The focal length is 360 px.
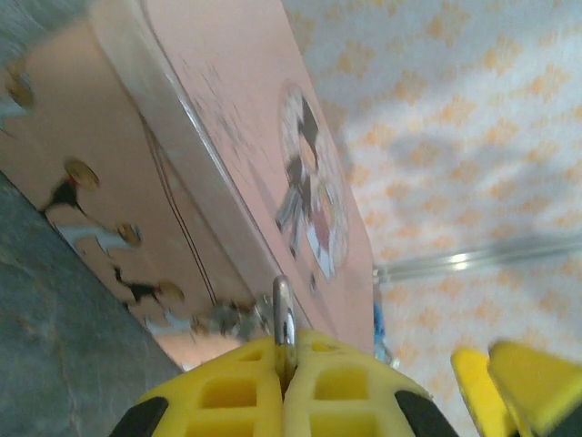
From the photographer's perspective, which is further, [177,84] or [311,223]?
[311,223]

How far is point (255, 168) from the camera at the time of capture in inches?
5.47

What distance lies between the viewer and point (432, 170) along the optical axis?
0.66 m

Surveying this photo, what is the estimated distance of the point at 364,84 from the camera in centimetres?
53.0

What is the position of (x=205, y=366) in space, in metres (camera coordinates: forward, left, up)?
(0.073, 0.017, -0.030)

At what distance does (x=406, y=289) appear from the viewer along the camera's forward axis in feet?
2.93

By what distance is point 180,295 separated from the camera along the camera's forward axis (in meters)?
0.15

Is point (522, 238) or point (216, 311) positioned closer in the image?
point (216, 311)

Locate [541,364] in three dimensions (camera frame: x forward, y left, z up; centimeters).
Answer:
(14.9, -10.7, -6.1)

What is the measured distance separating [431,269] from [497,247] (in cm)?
15.6

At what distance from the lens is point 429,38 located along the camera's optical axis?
1.555ft

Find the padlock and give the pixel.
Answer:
(283, 313)

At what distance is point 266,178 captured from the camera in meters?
0.15

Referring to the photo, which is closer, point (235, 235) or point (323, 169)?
point (235, 235)

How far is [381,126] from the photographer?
58.8 centimetres

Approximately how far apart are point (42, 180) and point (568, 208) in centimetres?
88.5

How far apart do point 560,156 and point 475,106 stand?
20.6cm

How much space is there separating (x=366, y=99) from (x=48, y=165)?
0.50 m
